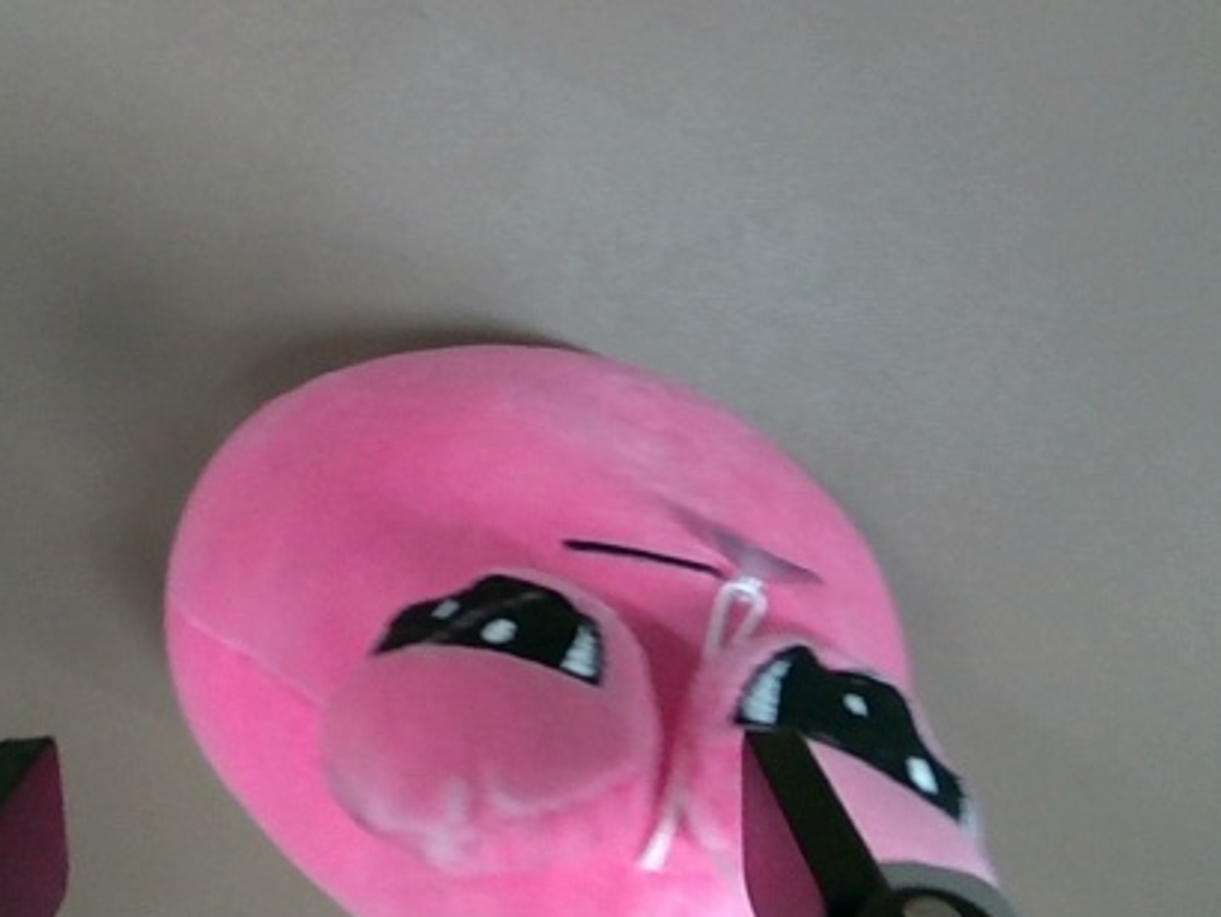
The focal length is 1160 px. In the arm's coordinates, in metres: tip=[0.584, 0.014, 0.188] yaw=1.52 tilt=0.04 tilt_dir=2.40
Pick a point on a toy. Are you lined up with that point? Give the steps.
Toy: at (495, 590)
Spot straight below the gripper: (405, 740)
Error right in the image ≈ 0.014 m
Error up in the image ≈ 0.011 m
Image right, in the arm's axes = (cos(yaw), sin(yaw)) = (cos(1.52), sin(1.52)) = (0.051, 0.999)
Image up, in the arm's axes = (-sin(yaw), cos(yaw)) = (-0.999, 0.051)
Move = error right × image right + error up × image up = 0.014 × (0.051, 0.999) + 0.011 × (-0.999, 0.051) = (-0.010, 0.015) m
Goal = tip + move = (0.584, 0.014) + (-0.010, 0.015) = (0.574, 0.029) m
Distance to move = √((-0.010)² + 0.015²) = 0.018 m
Lined up (within 0.02 m)? 0.018 < 0.02, so yes
